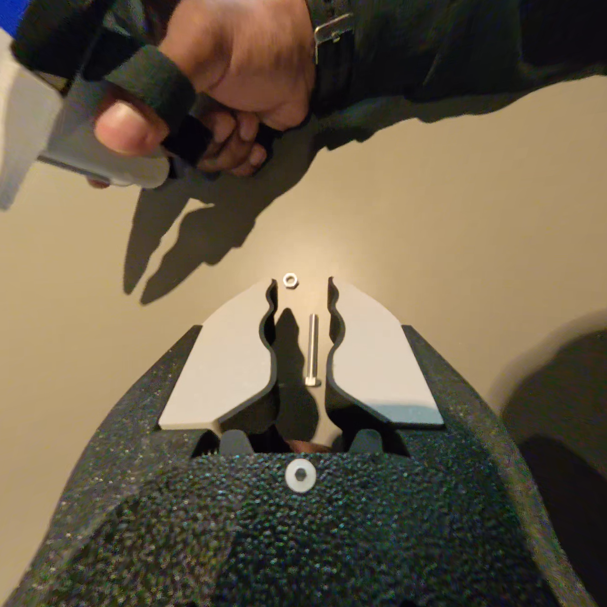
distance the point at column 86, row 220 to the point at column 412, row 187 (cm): 25.7
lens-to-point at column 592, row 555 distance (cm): 12.5
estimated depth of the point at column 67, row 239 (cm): 20.5
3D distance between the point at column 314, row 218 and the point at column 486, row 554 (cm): 17.9
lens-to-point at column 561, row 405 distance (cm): 14.2
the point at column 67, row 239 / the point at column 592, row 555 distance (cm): 38.4
